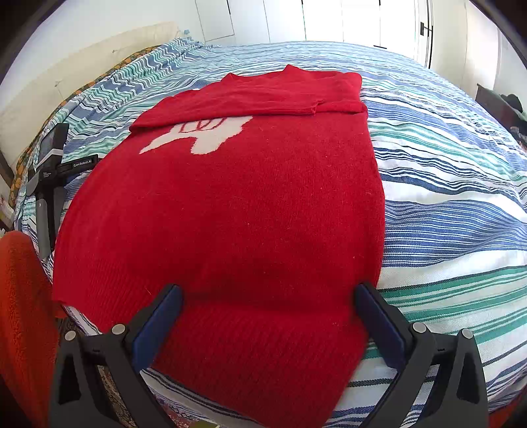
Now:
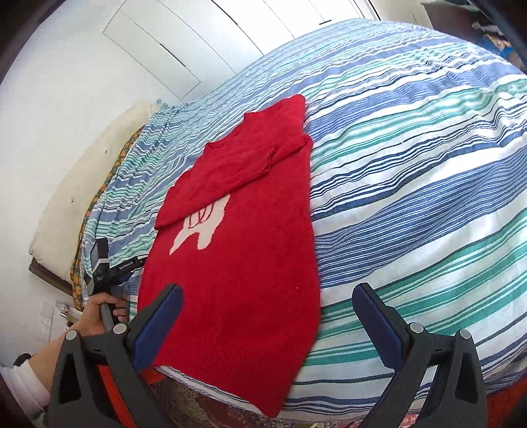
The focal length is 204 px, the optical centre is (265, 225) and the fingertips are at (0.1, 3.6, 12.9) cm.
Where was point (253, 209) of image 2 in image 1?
[291, 138]
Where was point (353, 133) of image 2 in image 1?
[414, 129]
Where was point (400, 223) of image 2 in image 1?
[466, 222]
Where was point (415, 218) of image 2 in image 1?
[477, 225]
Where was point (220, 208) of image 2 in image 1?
[235, 124]
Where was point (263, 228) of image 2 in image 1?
[308, 160]
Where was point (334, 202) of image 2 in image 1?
[402, 172]
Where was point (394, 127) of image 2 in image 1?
[449, 147]
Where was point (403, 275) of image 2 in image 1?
[469, 273]
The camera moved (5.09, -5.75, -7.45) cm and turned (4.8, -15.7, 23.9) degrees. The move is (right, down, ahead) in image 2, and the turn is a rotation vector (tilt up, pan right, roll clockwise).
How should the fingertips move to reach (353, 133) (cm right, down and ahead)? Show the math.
In image 1: (414, 129)
Lens distortion: too large to triangulate
Depth ≈ 21.0 cm
Right of the camera ≈ 10.5 cm
Down from the camera ≈ -11.1 cm
Offset = (right, down, depth) - fingertips = (10.5, -11.1, 21.0) - (0.1, 3.6, 12.9) = (10.4, -14.7, 8.1) cm
Between the fingers? no
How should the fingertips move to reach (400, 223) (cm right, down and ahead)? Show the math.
In image 1: (466, 222)
Lens distortion: too large to triangulate
Depth ≈ 12.9 cm
Right of the camera ≈ 10.2 cm
Down from the camera ≈ -0.2 cm
Offset = (right, down, depth) - fingertips = (10.2, -0.2, 12.9) - (0.1, 3.6, 12.9) = (10.1, -3.8, 0.0) cm
Between the fingers? no
